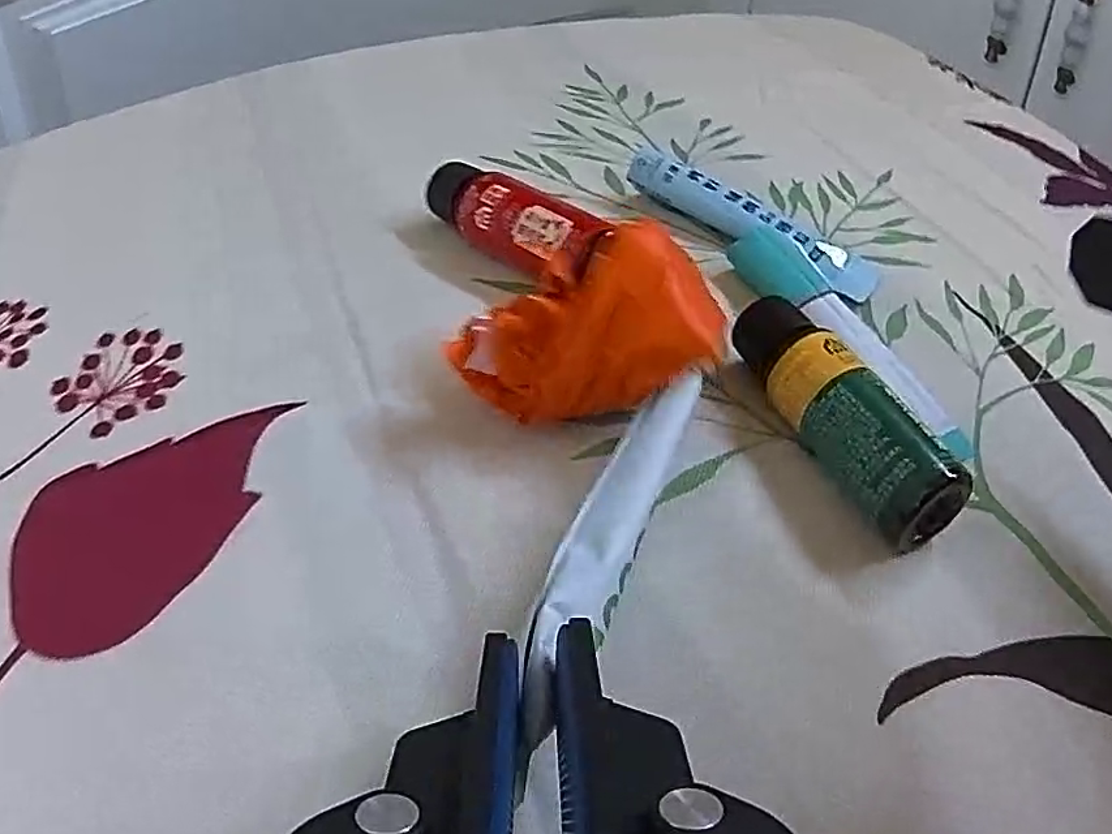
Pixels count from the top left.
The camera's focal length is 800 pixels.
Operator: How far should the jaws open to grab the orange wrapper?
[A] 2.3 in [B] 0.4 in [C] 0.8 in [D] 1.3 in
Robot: [D]
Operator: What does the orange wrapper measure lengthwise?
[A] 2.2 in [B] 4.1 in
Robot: [A]
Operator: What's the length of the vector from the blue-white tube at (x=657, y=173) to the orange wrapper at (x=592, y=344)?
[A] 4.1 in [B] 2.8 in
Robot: [A]
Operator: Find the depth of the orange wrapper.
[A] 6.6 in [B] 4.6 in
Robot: [A]
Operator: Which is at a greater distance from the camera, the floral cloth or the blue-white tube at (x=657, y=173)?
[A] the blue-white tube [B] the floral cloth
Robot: [A]
